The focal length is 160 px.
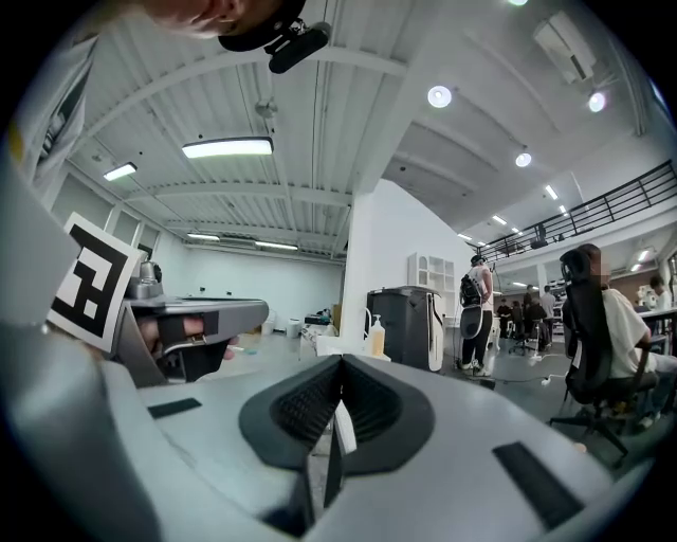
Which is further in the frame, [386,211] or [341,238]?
[341,238]

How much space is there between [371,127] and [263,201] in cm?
229.1

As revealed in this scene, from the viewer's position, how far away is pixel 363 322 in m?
1.722

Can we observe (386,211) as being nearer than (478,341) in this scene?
No

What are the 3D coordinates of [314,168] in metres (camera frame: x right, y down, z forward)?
(-0.370, -1.437, 1.927)

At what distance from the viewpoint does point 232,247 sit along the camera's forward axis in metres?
4.548

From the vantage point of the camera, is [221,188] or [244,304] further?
[221,188]

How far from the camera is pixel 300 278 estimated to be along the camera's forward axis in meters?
4.988

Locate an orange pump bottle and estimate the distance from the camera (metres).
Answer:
[378, 338], 0.989 metres

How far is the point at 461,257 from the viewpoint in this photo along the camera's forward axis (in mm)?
3245

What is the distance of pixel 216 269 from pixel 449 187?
934.1cm

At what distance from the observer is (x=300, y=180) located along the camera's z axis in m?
2.177

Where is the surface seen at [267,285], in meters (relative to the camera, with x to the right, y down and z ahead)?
(-2.375, 0.351, 4.783)

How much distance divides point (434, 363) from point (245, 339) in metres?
4.106

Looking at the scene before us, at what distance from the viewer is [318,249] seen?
15.967 ft

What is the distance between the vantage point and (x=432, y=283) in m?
2.795

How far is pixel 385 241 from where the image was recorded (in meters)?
2.847

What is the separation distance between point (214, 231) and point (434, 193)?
27.295 feet
